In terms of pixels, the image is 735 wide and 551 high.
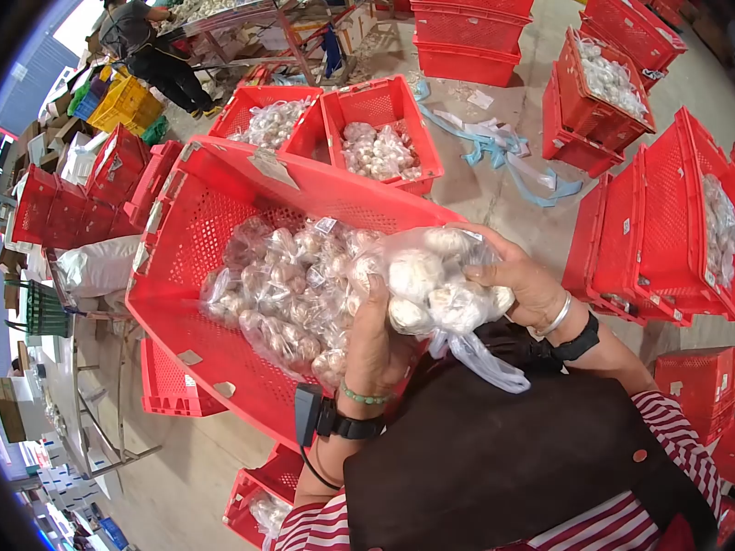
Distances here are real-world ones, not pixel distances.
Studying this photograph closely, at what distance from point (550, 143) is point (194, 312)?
165.5 cm

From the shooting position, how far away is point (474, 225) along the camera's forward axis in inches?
11.72

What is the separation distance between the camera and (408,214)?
416 millimetres

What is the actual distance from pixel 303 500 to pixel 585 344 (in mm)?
387

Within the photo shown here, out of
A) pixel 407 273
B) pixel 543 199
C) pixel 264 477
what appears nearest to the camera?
pixel 407 273

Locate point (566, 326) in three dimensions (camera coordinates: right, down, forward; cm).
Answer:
(20.8, 5.4, 23.9)

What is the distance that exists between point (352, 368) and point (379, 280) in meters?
0.09

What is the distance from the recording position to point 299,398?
0.27m

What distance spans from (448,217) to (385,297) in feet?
0.58

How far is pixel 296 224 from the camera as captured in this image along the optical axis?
29.56 inches

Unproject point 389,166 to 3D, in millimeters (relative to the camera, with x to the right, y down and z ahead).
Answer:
(94, -494, 1206)

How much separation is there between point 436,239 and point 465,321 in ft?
0.29

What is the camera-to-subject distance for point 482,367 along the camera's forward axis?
0.803ft

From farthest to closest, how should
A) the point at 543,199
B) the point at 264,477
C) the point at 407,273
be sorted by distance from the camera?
the point at 543,199, the point at 264,477, the point at 407,273

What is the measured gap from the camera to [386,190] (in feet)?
1.29

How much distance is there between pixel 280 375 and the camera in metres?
0.58

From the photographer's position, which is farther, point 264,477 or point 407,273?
point 264,477

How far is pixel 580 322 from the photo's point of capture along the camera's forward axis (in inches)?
9.22

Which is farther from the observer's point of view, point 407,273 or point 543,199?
point 543,199

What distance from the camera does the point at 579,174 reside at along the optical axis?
1.14 meters

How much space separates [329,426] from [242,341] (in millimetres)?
461

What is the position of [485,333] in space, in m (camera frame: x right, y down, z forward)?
(0.252, 0.125, 0.560)
